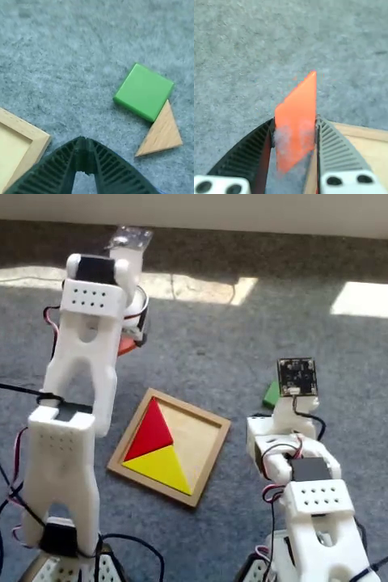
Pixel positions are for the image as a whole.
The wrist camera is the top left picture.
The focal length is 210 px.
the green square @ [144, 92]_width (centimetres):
3
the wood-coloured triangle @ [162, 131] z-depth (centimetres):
16
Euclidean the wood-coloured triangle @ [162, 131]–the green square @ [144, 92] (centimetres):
3
